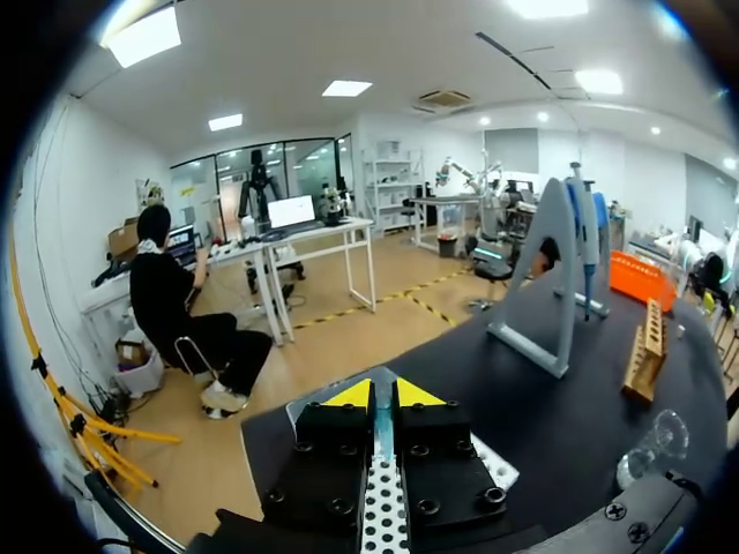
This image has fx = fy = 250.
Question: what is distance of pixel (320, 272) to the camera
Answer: I'd say 2995 millimetres.

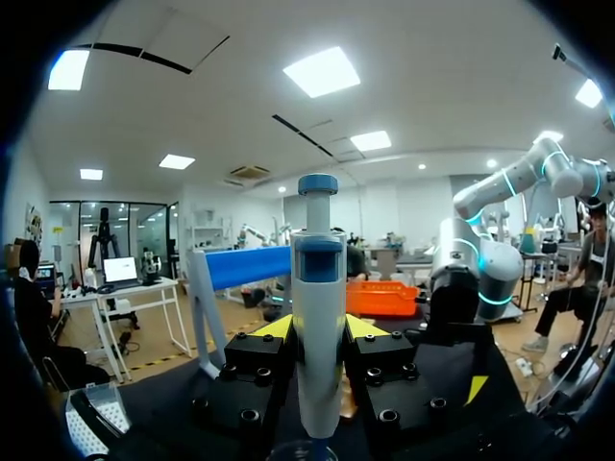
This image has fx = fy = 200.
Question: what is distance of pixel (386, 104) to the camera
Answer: I'd say 2030 millimetres.

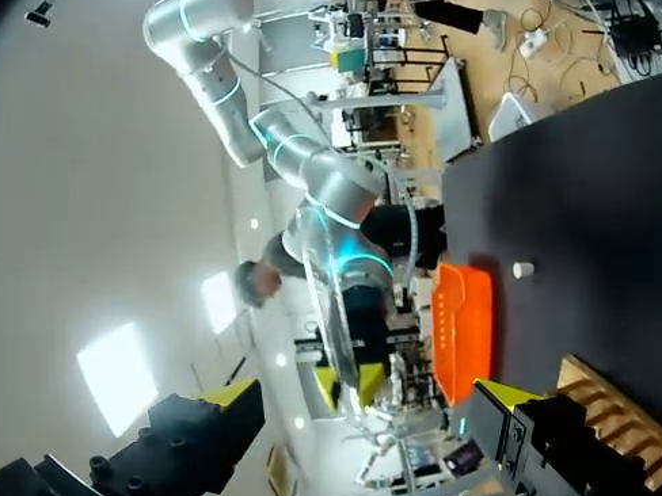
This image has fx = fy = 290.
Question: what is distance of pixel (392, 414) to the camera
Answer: I'd say 2741 millimetres.

